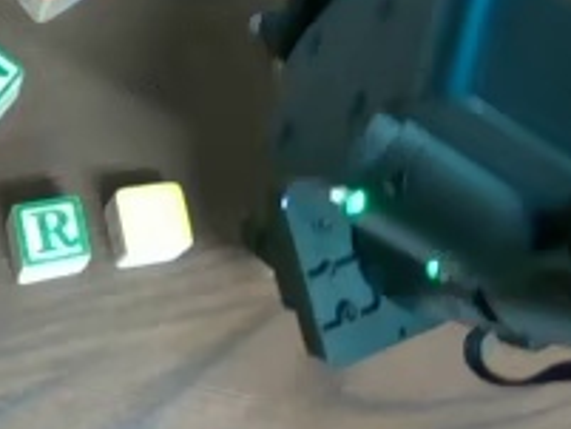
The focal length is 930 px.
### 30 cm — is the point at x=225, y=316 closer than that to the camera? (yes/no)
no

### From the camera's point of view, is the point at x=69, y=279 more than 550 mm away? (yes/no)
no

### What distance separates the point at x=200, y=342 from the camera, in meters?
0.428 m

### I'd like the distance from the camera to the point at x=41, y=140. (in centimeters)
42.2 cm

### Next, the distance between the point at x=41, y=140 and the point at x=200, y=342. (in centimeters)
11.9 cm

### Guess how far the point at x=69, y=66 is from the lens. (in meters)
0.437 m

